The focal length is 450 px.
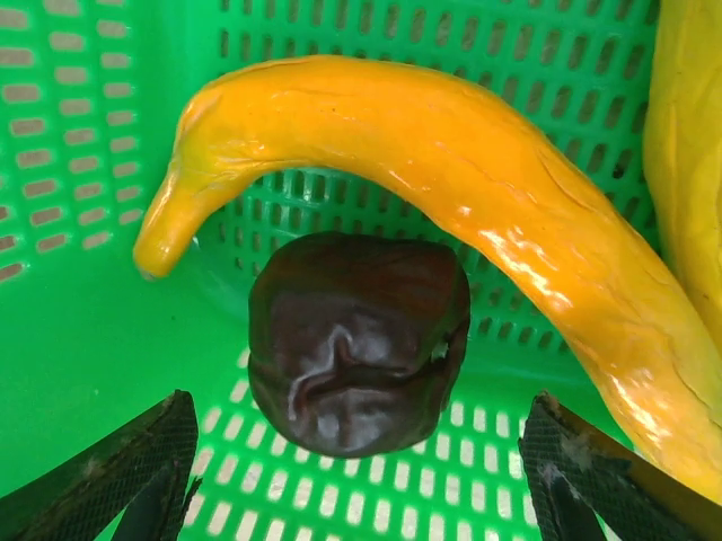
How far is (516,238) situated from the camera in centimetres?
9.1

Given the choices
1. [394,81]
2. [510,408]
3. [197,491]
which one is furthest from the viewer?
[510,408]

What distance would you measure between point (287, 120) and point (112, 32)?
0.05 m

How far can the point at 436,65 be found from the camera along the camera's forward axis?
112mm

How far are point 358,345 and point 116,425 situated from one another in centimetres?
7.4

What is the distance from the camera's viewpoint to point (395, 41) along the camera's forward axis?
0.11 m

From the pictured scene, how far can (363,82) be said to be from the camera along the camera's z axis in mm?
90

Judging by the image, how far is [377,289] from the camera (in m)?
0.10

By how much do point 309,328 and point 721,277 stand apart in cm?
8.9

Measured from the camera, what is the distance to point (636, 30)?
0.10m

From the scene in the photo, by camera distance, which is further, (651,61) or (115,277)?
(115,277)

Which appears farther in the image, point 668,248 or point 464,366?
point 464,366

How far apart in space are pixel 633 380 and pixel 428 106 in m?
0.07

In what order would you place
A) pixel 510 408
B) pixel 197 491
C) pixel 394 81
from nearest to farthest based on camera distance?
pixel 394 81 → pixel 197 491 → pixel 510 408

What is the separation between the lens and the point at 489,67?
0.11 m

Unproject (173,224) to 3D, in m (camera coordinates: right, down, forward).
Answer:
(-0.052, -0.012, 0.123)

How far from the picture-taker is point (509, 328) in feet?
0.47

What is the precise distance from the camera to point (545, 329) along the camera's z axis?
14.0cm

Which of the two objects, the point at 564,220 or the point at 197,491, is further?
the point at 197,491

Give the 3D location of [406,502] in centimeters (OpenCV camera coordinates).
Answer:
(1.3, 6.2, 11.7)

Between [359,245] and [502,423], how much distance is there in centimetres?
7.5

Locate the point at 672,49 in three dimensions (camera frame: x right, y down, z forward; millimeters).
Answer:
(63, -44, 88)

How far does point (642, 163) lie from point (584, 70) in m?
0.03
